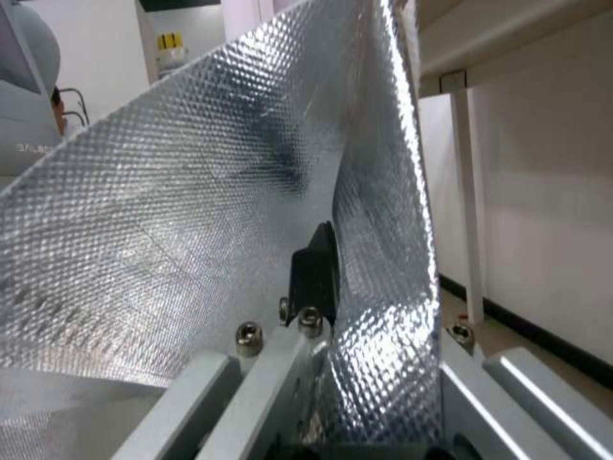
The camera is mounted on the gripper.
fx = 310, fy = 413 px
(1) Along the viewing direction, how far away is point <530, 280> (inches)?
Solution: Estimated at 39.6 in.
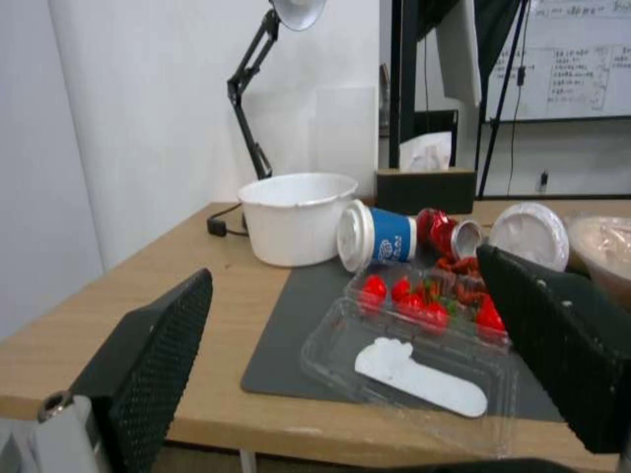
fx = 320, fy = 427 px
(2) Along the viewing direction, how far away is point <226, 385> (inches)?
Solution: Estimated at 12.7 in.
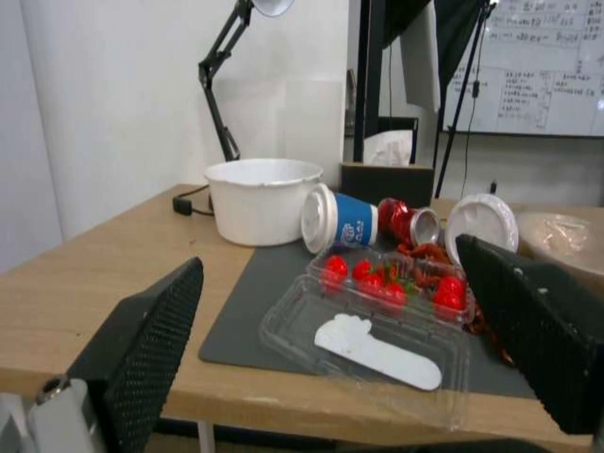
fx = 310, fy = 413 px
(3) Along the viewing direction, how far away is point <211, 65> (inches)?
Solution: Estimated at 28.5 in.
